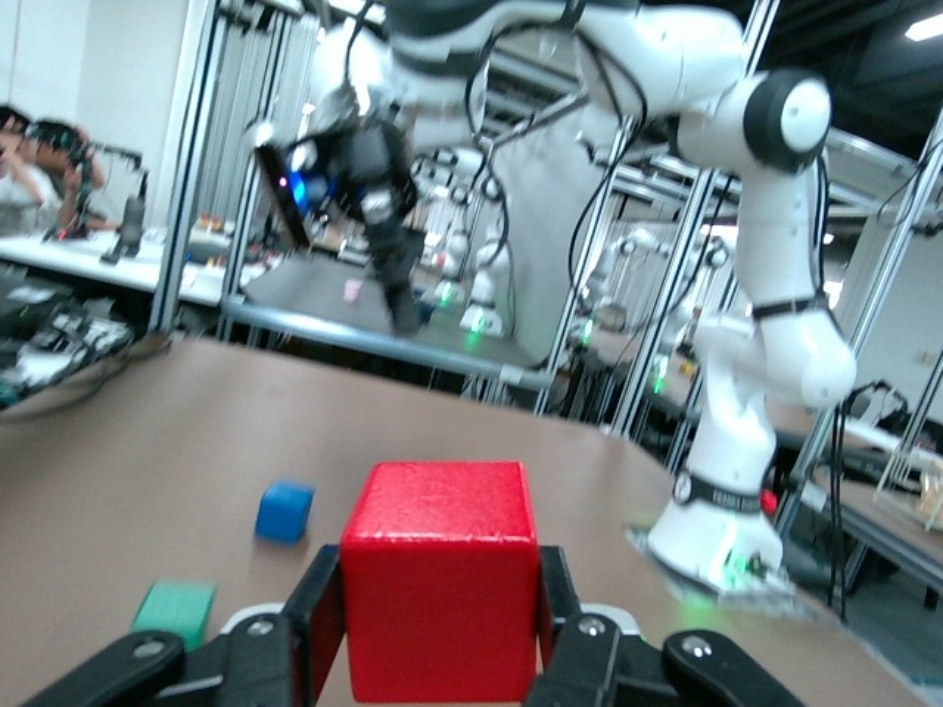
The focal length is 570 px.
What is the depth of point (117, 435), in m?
0.779
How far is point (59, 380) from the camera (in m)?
0.922
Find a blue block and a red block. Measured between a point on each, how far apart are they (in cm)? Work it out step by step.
Blue block: at (286, 501), depth: about 64.9 cm
Red block: at (439, 556), depth: about 13.8 cm
Offset across the image: about 23.6 cm
Depth offset = 64.9 - 13.8 = 51.1 cm
Straight-line distance = sqrt(offset across the image^2 + depth offset^2) = sqrt(23.6^2 + 51.1^2) = 56.3 cm
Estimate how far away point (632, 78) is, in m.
0.587
